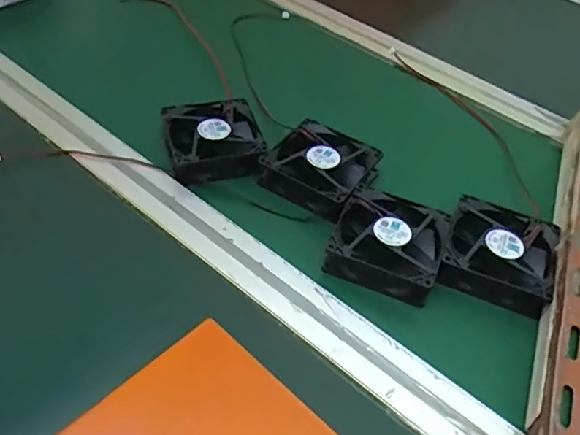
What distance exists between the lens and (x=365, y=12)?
83.5 centimetres

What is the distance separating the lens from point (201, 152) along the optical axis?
47.2 centimetres

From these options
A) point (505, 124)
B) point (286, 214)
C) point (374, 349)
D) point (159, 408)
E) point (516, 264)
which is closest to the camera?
point (159, 408)

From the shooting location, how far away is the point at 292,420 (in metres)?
0.32

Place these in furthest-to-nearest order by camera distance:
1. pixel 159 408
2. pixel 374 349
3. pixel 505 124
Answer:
pixel 505 124 → pixel 374 349 → pixel 159 408

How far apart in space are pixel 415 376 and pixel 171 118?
296mm

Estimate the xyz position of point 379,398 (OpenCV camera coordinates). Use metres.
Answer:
(0.056, 0.113, 0.347)

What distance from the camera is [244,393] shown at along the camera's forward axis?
32.3cm

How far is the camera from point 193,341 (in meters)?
0.33

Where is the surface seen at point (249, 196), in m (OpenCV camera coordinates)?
(-0.034, -0.017, 0.467)

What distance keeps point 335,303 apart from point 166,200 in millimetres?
156

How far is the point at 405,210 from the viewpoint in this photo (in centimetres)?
44.8

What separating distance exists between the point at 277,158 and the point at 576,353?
26.4cm

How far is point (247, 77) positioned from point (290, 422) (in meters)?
0.35

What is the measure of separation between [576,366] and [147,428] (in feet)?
0.92

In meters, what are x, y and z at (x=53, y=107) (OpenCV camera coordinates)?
(-0.276, -0.128, 0.651)

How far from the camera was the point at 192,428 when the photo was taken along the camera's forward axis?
0.30 metres

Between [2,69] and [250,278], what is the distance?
14.46 inches

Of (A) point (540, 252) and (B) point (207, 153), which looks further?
(B) point (207, 153)

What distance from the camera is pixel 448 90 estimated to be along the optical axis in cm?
59.8

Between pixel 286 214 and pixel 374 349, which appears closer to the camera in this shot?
pixel 374 349

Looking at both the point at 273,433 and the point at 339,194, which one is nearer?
the point at 273,433

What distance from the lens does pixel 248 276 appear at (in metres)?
0.41
